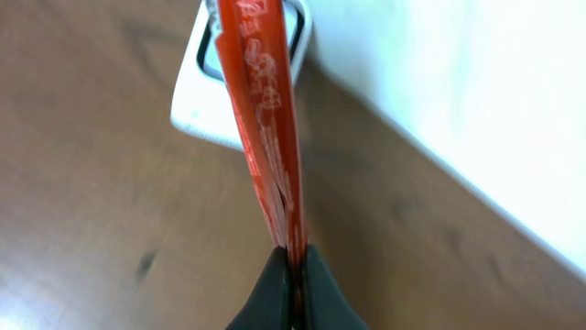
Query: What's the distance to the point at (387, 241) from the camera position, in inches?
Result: Roughly 13.4 in.
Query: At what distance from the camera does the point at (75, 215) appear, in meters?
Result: Roughly 0.232 m.
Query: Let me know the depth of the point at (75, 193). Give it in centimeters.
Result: Roughly 23.5 cm.
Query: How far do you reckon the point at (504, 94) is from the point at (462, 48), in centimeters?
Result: Roughly 6.3 cm.
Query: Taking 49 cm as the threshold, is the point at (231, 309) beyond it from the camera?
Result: No.
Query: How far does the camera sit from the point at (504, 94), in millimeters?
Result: Roughly 270 mm.
